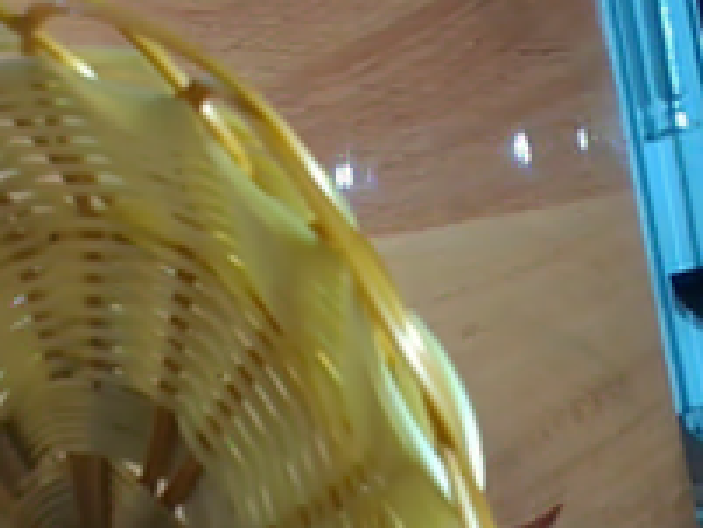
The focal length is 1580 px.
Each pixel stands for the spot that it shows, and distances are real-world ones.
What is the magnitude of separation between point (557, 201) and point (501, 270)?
66 millimetres

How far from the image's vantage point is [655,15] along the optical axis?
0.86 meters

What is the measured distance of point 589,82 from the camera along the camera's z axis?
2.649 ft

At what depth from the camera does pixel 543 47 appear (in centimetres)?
77.8

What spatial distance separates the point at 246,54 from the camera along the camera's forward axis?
23.67 inches

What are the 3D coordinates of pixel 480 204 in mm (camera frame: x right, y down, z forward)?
(57, -26, 712)

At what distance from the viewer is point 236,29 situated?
1.961 feet

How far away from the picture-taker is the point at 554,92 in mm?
777

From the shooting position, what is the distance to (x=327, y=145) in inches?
24.84

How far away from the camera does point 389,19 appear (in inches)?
26.71

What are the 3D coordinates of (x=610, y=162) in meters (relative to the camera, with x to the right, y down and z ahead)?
(0.129, -0.050, 0.812)

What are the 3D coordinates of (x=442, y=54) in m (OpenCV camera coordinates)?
(0.039, -0.092, 0.707)

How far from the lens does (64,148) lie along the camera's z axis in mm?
250
